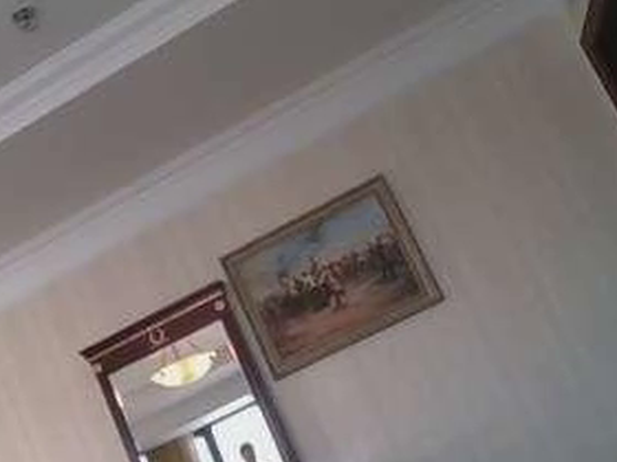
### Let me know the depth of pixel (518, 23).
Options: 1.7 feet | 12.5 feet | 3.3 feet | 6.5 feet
12.5 feet

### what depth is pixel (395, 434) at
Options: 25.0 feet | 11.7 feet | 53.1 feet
11.7 feet

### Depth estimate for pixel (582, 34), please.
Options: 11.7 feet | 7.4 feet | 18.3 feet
11.7 feet

